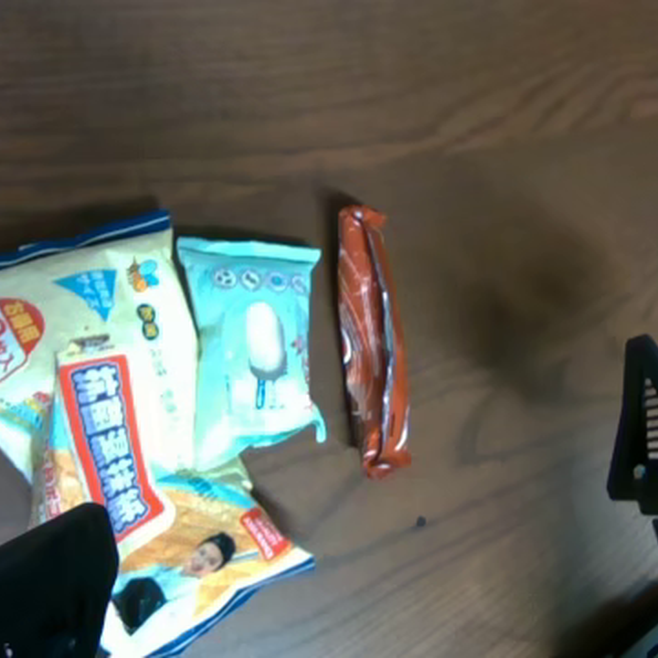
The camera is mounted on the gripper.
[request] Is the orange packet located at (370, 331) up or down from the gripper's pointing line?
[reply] down
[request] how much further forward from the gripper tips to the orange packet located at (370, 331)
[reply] 26.1 cm
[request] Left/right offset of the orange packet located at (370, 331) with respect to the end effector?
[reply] left by 1.9 cm
